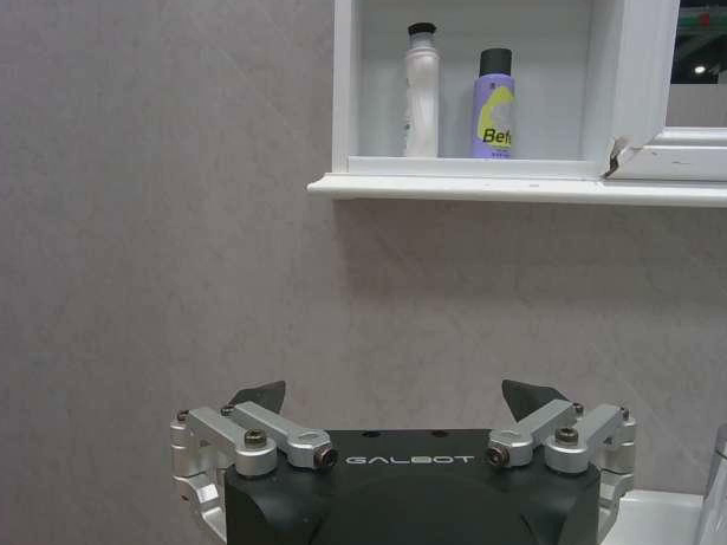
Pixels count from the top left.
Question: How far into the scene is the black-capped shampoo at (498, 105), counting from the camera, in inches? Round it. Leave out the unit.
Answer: 20

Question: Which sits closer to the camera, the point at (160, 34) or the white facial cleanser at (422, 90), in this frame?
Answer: white facial cleanser at (422, 90)

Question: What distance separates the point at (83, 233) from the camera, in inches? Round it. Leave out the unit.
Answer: 26

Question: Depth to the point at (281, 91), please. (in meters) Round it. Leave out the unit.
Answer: 0.59

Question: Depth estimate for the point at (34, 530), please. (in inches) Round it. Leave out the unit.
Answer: 29

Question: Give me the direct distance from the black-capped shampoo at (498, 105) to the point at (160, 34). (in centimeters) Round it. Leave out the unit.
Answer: 44

